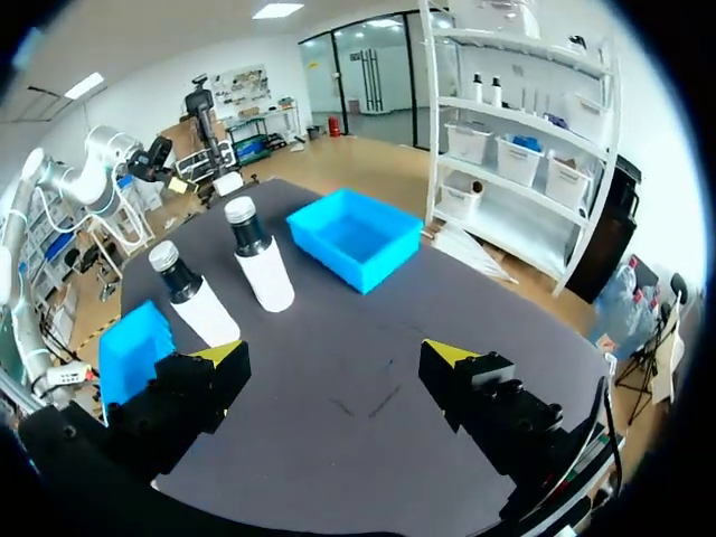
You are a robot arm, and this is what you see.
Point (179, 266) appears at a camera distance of 24 cm.
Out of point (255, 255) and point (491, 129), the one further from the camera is point (491, 129).
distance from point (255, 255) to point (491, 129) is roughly 165 cm
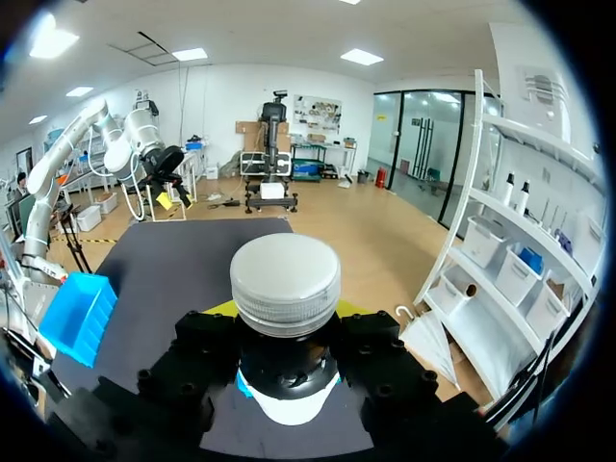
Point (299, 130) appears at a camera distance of 413 cm.
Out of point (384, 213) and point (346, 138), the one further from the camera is point (346, 138).
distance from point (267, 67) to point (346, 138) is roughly 245 cm
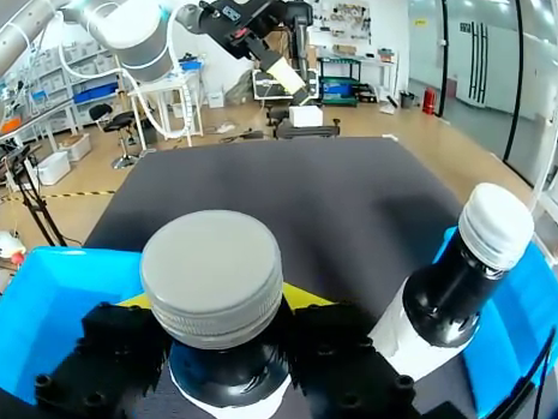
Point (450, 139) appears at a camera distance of 272 cm.
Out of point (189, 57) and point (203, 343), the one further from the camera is point (189, 57).
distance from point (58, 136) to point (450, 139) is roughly 607 cm
